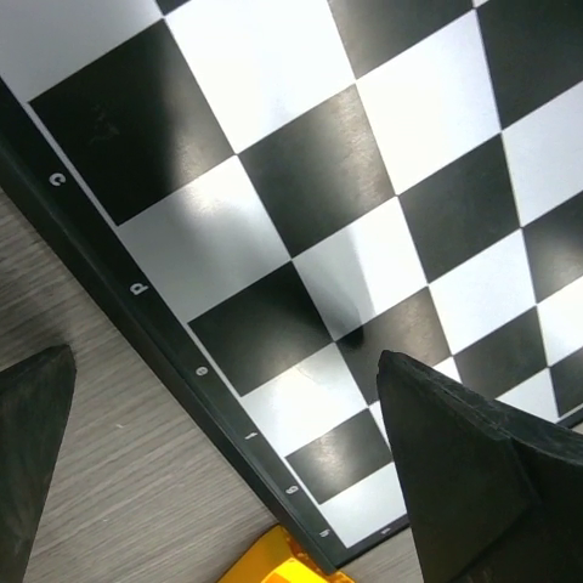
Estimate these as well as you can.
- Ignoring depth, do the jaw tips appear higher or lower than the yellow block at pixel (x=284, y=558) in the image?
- In the image, the jaw tips appear higher than the yellow block at pixel (x=284, y=558).
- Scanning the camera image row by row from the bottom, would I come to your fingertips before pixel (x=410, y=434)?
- No.
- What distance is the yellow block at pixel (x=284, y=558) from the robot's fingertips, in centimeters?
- The fingertips are 10.1 cm from the yellow block at pixel (x=284, y=558).
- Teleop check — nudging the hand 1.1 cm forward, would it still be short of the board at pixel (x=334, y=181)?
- Yes.
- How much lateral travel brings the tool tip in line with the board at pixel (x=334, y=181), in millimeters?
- Just about 28 mm right.
